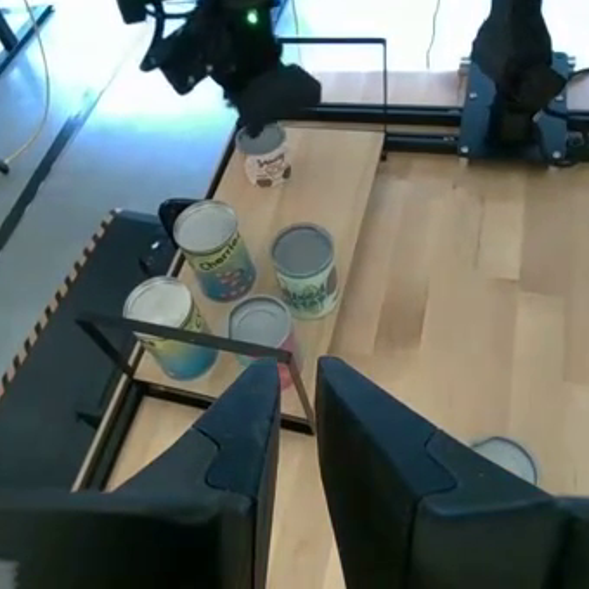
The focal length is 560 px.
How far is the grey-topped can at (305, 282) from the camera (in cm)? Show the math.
True size ≈ 10.0 cm
Edges: (299, 223), (310, 318)
Apparent size = √((310 - 299)² + (318 - 223)²) = 96 px
Depth = focal length · true size / apparent size = 560 · 10.0 / 96 = 58.3 cm
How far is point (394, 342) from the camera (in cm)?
61.5
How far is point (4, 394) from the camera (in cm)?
168.4
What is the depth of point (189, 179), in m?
2.06
